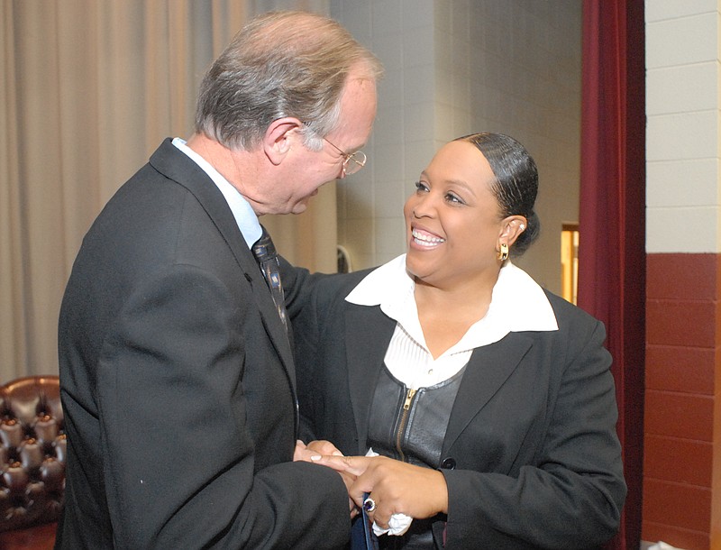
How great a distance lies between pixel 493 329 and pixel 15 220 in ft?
5.86

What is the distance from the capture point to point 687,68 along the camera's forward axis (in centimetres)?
241

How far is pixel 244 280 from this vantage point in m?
1.06

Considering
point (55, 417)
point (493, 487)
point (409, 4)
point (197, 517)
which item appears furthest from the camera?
point (409, 4)

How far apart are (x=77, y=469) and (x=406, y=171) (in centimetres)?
274

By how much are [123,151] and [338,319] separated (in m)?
1.44

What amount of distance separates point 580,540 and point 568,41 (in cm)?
447

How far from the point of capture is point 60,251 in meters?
2.51

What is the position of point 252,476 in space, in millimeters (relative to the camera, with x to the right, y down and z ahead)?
(-165, 309, 993)

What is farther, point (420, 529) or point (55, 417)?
point (55, 417)

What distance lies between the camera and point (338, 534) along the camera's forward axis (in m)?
1.16

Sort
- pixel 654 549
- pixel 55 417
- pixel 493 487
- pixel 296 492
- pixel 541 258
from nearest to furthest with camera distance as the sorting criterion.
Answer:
pixel 296 492
pixel 493 487
pixel 55 417
pixel 654 549
pixel 541 258

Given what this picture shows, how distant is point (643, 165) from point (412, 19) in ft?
5.24

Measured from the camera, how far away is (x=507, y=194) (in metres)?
1.64

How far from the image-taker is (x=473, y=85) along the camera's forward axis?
386 cm

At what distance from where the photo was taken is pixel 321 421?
68.6 inches

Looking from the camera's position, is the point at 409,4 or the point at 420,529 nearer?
the point at 420,529

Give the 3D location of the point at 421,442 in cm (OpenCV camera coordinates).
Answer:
(14, 40, 153)

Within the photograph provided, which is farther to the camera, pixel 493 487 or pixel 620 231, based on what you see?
pixel 620 231

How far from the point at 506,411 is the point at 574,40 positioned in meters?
4.47

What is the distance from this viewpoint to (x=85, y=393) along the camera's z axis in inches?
40.7

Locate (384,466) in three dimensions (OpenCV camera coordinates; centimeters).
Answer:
(5, 40, 136)

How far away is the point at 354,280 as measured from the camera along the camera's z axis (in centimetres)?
186
